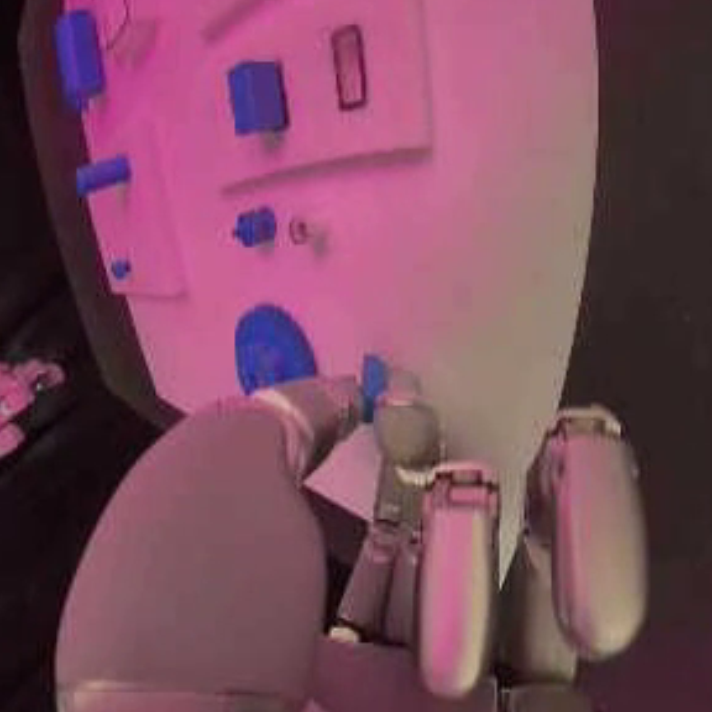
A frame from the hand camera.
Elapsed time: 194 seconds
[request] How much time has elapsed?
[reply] 194 seconds
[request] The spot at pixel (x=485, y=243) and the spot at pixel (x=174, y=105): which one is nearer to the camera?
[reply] the spot at pixel (x=485, y=243)
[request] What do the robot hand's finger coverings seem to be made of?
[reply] They seem to be made of smooth, hard plastic or metal.
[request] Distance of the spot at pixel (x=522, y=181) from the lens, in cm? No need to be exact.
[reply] 10 cm
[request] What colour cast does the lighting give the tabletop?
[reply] Pink or magenta
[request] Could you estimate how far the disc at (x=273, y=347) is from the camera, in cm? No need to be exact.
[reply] 17 cm
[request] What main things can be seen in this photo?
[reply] A robot hand, a table, boards and small blue objects
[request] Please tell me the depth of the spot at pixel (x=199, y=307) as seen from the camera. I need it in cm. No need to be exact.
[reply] 22 cm
